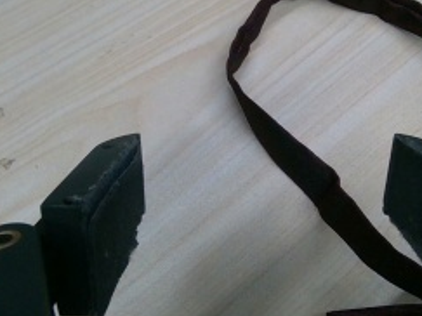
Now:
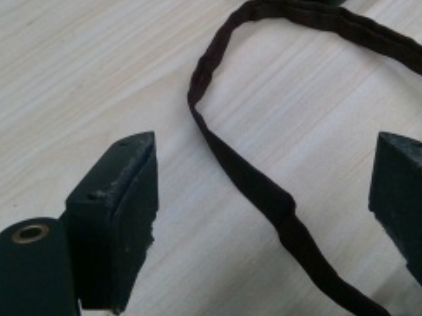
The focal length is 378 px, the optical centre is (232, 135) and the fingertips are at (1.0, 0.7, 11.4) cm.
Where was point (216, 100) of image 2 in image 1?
[253, 73]
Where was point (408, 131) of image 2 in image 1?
out of view
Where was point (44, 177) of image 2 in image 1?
[68, 140]
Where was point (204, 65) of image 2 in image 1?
[243, 35]
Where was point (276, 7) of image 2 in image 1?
out of view
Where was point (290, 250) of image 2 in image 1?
[332, 226]
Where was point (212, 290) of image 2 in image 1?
[246, 264]
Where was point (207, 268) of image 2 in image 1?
[241, 241]
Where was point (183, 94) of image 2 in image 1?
[219, 64]
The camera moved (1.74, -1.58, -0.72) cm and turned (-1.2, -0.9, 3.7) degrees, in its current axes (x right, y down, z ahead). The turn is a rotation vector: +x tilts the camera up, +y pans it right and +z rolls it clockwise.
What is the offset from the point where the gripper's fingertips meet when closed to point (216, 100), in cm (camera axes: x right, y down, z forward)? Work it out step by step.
Match in image 1: (253, 73)
Lens distortion: small
Corrected for the turn = (253, 73) rotated by (1.2, 0.9, -3.7) degrees = (255, 63)
Disparity in x = 255 - 216 = 39 px
Pixels from centre = 255 - 232 = 23 px
Depth = (focal length * move right - pixels from centre * move ahead) / disparity = (378 * 1.74 - 23 * (-0.72)) / 39 = (657.72 - (-16.56)) / 39 = 674.28 / 39 = 17.3 cm
Right of the camera = (x - centre x) * depth / focal length = (216 - 232) * 17.3 / 378 = -0.7 cm
Down from the camera = (y - centre y) * depth / focal length = (100 - 135) * 17.3 / 378 = -1.6 cm
Offset = (right, down, depth) - fingertips = (-0.7, -1.6, 17.3) - (1.0, 0.7, 11.4) = (-1.7, -2.3, 5.9) cm
Is that point where the fingertips would close? no
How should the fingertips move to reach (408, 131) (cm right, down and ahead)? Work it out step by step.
Match in image 1: out of view, so can't triangulate
Depth ~ 15.9 cm
Right of the camera = (x - centre x) * depth / focal length = (408 - 232) * 15.9 / 378 = 7.4 cm
Down from the camera = (y - centre y) * depth / focal length = (131 - 135) * 15.9 / 378 = -0.2 cm
Offset = (right, down, depth) - fingertips = (7.4, -0.2, 15.9) - (1.0, 0.7, 11.4) = (6.4, -0.9, 4.5) cm
Is that point where the fingertips would close? no
